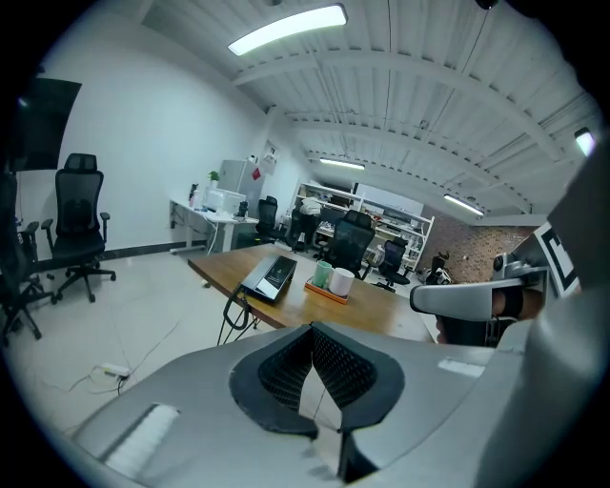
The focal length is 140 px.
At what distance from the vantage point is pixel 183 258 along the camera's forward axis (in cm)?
154.8

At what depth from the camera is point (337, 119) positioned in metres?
2.060

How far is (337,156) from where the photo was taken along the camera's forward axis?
3.580 metres

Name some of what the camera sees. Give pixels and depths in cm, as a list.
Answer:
- telephone (272, 274): 45.7 cm

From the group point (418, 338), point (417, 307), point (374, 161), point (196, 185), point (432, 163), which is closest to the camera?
point (417, 307)

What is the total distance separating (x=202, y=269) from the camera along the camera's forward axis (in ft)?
1.413

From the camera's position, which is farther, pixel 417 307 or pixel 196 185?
pixel 196 185

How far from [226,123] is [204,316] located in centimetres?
250.2

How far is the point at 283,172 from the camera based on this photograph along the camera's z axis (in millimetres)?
3099

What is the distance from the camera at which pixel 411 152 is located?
2.170 metres

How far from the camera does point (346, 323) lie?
1.320 ft

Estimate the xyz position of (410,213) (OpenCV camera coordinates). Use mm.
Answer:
(2544, -786, 3068)

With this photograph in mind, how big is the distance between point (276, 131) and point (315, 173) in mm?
2316

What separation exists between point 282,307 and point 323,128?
3.106 meters

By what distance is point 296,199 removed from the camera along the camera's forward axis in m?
3.992

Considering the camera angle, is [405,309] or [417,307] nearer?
[417,307]

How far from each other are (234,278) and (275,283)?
15.2cm

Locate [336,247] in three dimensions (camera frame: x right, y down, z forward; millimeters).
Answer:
(356, 19, 1700)
